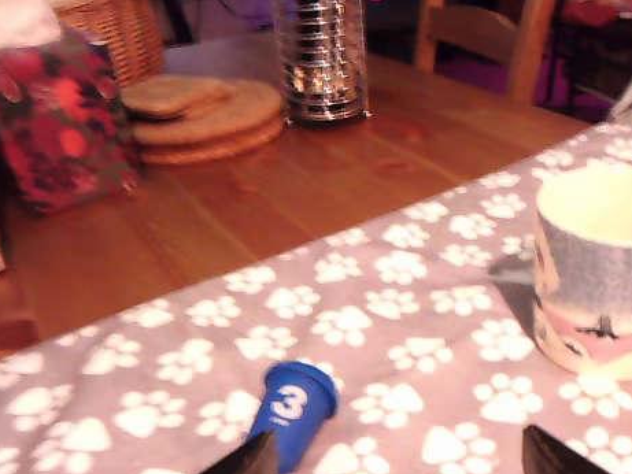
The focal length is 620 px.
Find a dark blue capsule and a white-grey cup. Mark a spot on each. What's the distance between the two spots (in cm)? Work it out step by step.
Dark blue capsule: pixel (292, 408), depth ~ 26.2 cm
White-grey cup: pixel (628, 271), depth ~ 26.1 cm
Difference in the image plane ~ 15.3 cm
Depth difference = 26.2 - 26.1 = 0.1 cm
Total distance = sqrt(difference in the image plane**2 + depth difference**2) = sqrt(15.3**2 + 0.1**2) = 15.3 cm
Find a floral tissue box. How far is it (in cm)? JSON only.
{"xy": [50, 114], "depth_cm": 47.1}
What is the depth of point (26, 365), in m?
0.342
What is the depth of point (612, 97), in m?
2.302
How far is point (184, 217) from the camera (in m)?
0.485
